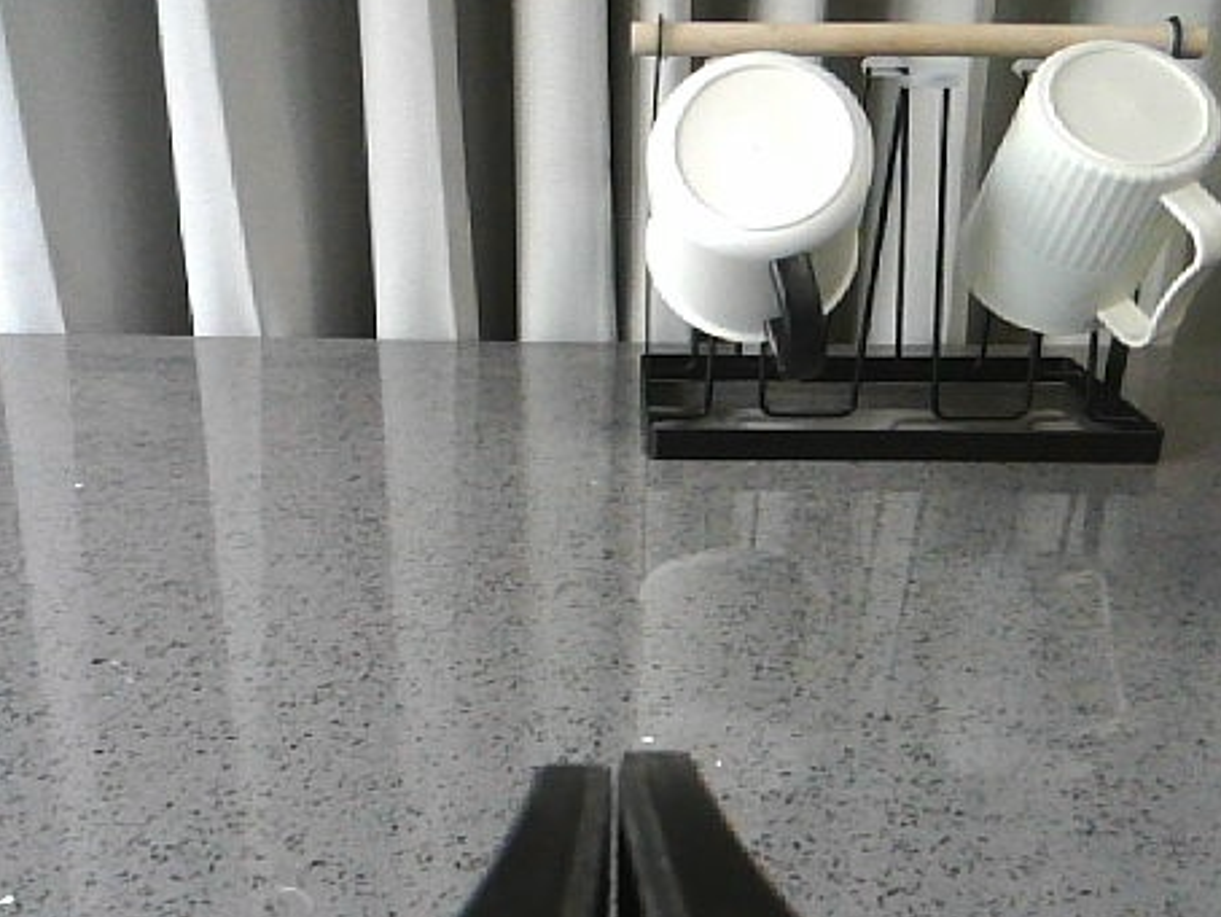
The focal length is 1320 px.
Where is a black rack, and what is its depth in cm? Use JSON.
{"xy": [722, 399], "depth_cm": 65.3}
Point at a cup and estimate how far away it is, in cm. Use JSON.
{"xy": [1109, 143], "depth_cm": 50.6}
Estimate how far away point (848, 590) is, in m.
0.448
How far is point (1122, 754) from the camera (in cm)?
35.2
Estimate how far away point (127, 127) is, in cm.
76.1
